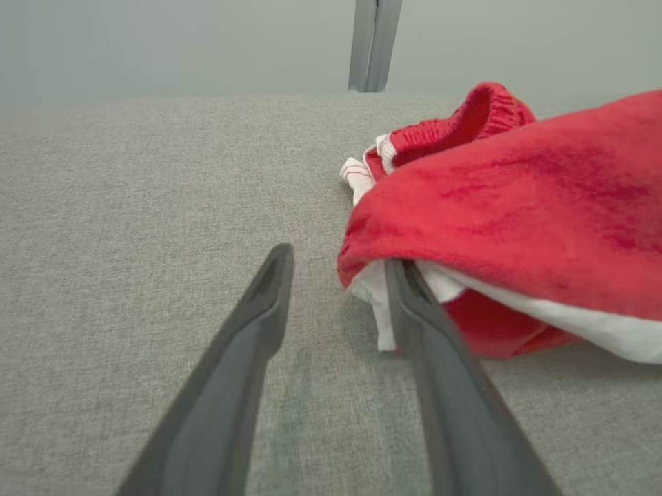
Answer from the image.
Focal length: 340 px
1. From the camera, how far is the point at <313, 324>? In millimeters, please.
155
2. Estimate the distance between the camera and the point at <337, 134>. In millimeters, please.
263
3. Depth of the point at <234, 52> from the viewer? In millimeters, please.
536
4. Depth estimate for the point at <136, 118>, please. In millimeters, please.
271
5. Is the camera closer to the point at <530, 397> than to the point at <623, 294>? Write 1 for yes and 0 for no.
0
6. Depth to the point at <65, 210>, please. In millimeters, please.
191
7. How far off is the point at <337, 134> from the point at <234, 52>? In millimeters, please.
394
